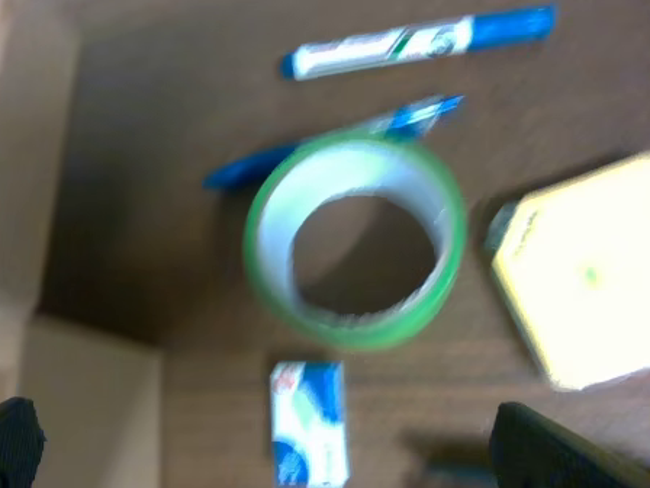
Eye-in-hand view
Which side of the yellow notepad, right or left in the camera view, faces away from the tape roll? Format: JSON
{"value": "right"}
Would a coin placed midway between the yellow notepad and the tape roll be on the right of the tape roll in the photo? Format: JSON
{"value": "yes"}
